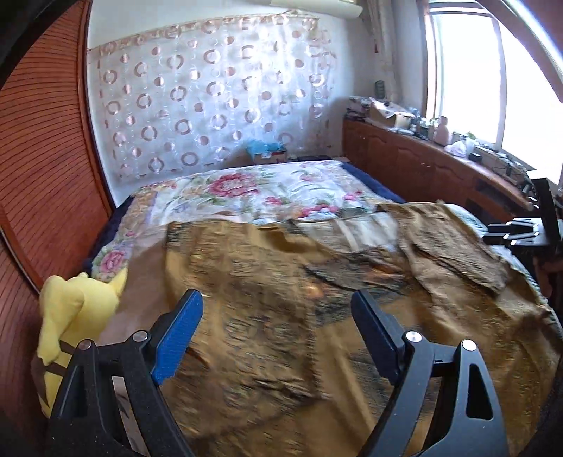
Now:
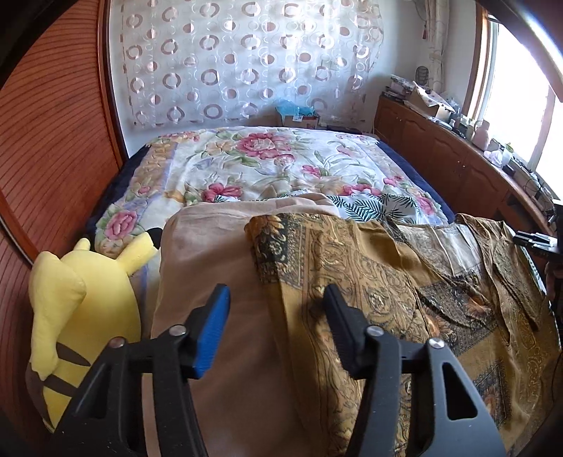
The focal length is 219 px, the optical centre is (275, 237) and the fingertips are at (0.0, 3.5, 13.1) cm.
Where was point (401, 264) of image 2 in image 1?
[293, 249]
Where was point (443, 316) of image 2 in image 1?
[330, 283]
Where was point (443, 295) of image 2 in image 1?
[334, 267]
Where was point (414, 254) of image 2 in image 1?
[307, 240]
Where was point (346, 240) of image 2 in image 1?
[235, 234]
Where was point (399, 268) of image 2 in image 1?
[291, 251]
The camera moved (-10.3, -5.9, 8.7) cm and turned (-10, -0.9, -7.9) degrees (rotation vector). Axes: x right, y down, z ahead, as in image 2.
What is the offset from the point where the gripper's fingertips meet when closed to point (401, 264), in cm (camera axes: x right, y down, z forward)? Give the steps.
In image 1: (293, 249)
Lens distortion: too large to triangulate
Depth ≈ 19.8 cm
Right of the camera ≈ 13.0 cm
Down from the camera ≈ 2.9 cm
Offset = (right, down, depth) − fingertips = (13.0, 2.9, 19.8) − (0.0, 3.5, 13.1) = (13.0, -0.6, 6.7) cm
Between the fingers? no
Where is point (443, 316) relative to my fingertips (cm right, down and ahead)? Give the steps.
In image 1: (330, 283)
Lens distortion: too large to triangulate
Depth ≈ 15.7 cm
Right of the camera ≈ 16.5 cm
Down from the camera ≈ 7.8 cm
Offset = (right, down, depth) − fingertips = (16.5, 7.8, 15.7) − (0.0, 3.5, 13.1) = (16.5, 4.3, 2.6) cm
Between the fingers? no
